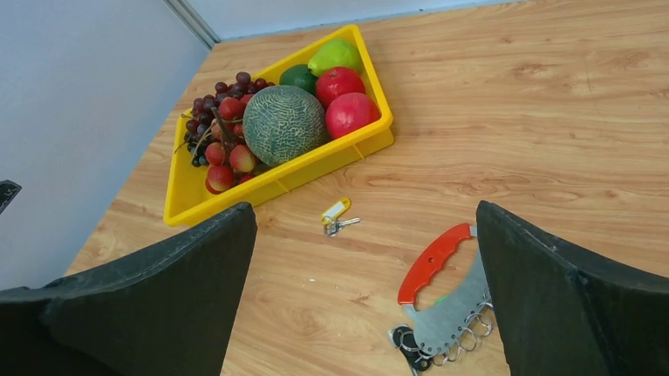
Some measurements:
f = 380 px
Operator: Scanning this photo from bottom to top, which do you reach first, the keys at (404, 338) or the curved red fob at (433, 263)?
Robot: the keys
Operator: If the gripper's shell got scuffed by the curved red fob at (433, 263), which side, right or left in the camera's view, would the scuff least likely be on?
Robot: left
